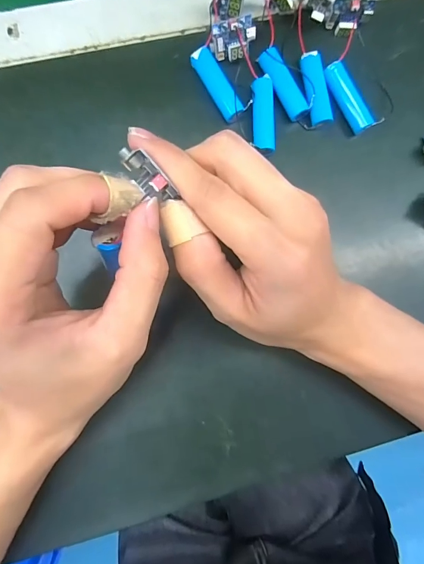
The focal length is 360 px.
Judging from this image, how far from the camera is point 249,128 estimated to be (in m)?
0.246

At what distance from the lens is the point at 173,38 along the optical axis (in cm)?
25.0

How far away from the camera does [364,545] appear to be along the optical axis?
0.390 meters

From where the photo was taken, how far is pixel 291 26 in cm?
25.9

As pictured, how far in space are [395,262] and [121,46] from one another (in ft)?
0.800

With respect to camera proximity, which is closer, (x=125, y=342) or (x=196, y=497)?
(x=125, y=342)

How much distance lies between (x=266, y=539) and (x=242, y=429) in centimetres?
22.6

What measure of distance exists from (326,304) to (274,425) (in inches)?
4.02

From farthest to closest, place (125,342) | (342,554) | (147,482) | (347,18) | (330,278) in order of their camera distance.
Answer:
(342,554)
(347,18)
(147,482)
(330,278)
(125,342)

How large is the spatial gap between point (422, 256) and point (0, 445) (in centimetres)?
27.8

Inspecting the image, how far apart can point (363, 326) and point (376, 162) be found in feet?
0.417

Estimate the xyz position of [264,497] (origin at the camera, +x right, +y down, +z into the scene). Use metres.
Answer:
(0.054, 0.226, 0.385)

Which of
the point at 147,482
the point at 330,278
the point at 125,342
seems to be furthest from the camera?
the point at 147,482

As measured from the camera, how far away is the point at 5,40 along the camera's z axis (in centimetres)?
23.8

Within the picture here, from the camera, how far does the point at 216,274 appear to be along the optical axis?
0.151 meters

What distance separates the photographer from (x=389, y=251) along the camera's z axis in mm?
254

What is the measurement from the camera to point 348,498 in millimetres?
416

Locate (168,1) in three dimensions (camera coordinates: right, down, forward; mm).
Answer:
(-31, -199, 251)

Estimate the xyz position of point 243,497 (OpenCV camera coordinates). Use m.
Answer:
(0.033, 0.228, 0.388)

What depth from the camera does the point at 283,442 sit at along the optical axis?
23.7 centimetres

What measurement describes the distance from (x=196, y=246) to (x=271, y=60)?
0.574 ft

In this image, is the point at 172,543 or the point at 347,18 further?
the point at 172,543

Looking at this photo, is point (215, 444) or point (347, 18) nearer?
point (215, 444)
